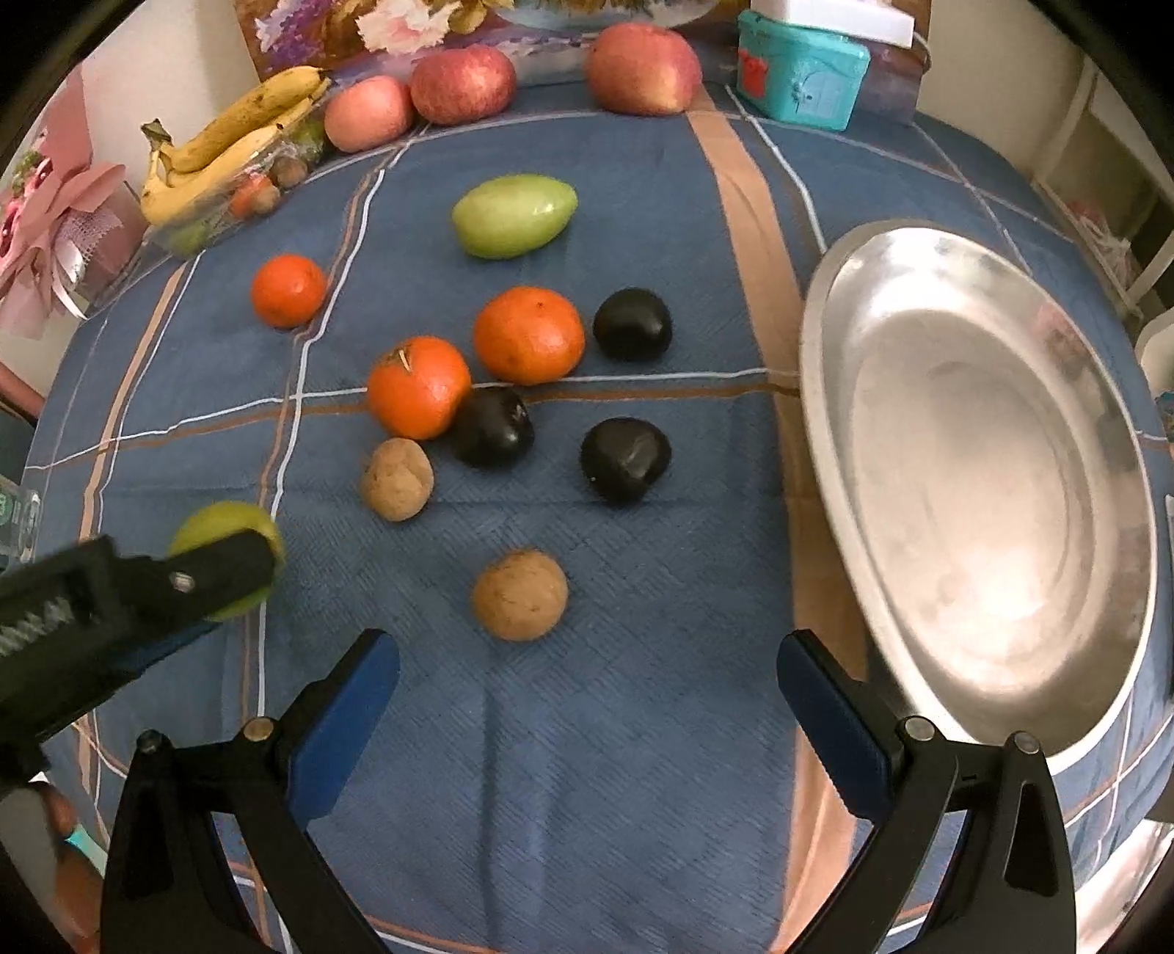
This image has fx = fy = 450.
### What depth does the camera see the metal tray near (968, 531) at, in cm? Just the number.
12.5

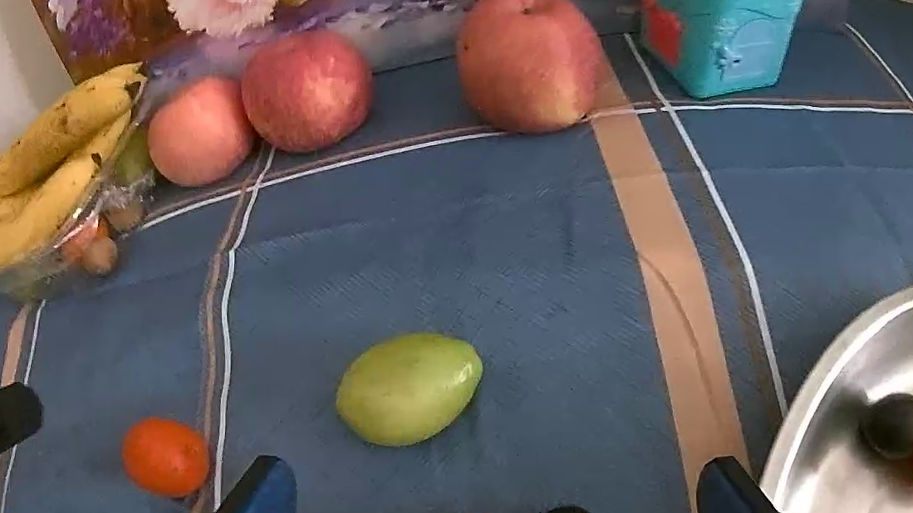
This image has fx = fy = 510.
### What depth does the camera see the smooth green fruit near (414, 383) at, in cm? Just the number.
16.9

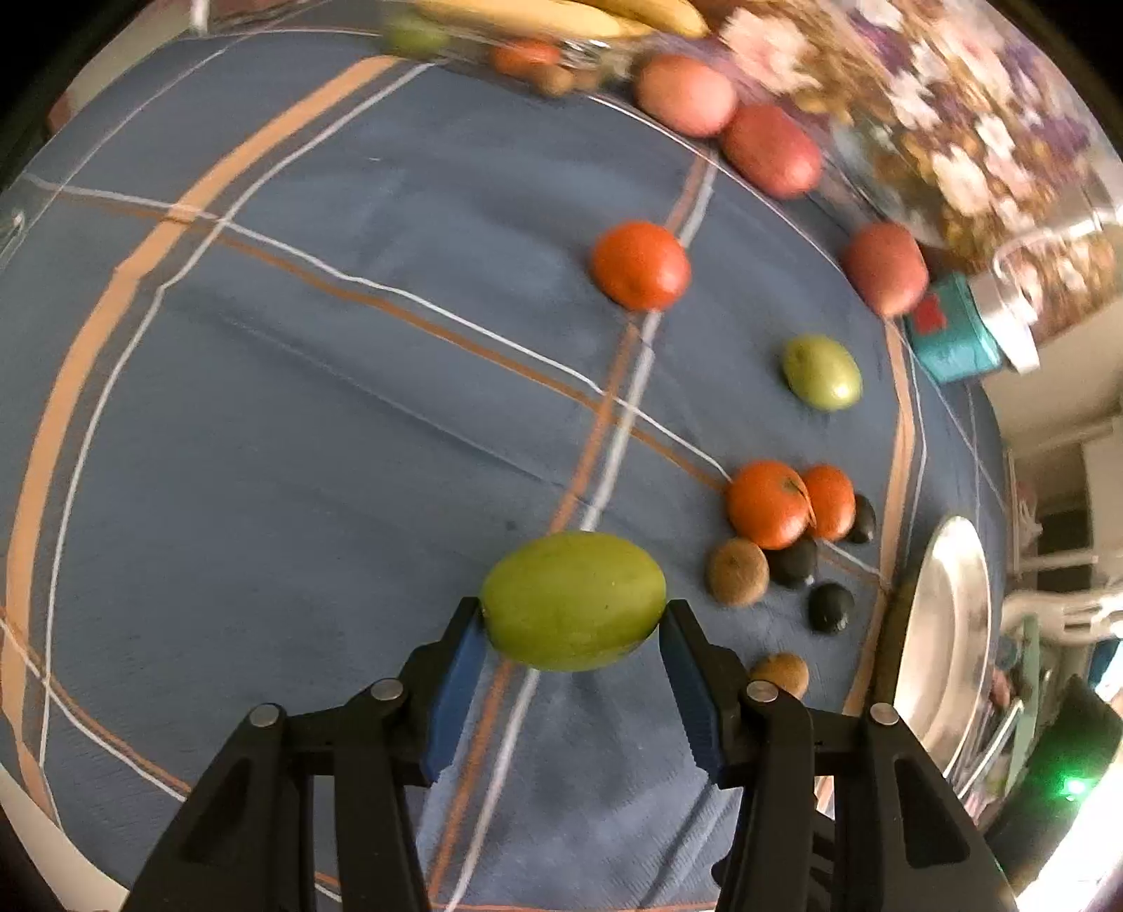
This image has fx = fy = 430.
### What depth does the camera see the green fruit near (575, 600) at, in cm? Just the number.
10.2

